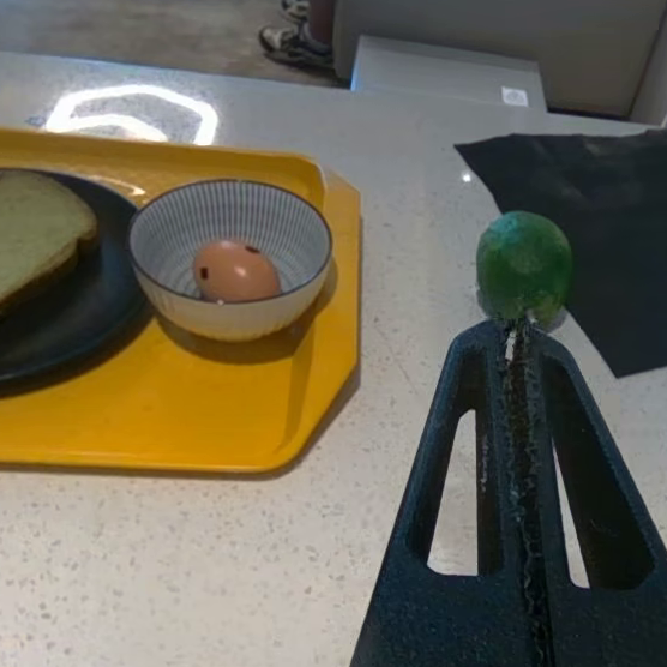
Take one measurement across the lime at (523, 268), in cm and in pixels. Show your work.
Physical span ≈ 6.3 cm
Endpoints: (475, 261), (571, 275)
Span in the image = sqrt((571 - 475)^2 + (275 - 261)^2) = 97 px
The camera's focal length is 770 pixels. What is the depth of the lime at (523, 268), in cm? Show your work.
Depth = focal length * physical span / span in the image = 770 * 6.3 / 97 = 50.0 cm
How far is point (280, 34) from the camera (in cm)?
243.9
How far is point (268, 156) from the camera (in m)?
0.587
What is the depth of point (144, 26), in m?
2.502
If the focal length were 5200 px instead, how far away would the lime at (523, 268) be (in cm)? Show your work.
Depth = focal length * physical span / span in the image = 5200 * 6.3 / 97 = 337.7 cm
